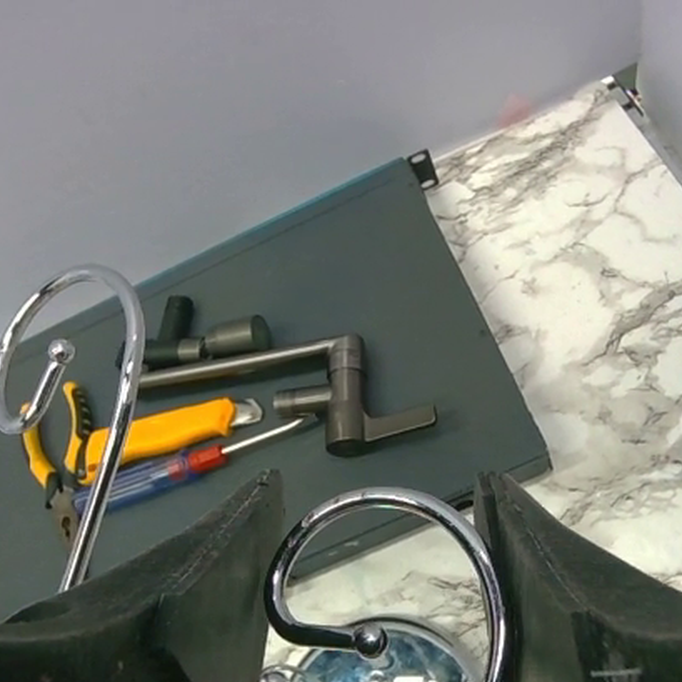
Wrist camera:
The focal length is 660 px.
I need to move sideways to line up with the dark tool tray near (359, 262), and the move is 3.5cm left.
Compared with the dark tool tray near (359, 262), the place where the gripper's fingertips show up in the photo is lower.
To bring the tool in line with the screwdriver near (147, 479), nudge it left.
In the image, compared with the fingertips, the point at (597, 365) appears higher.
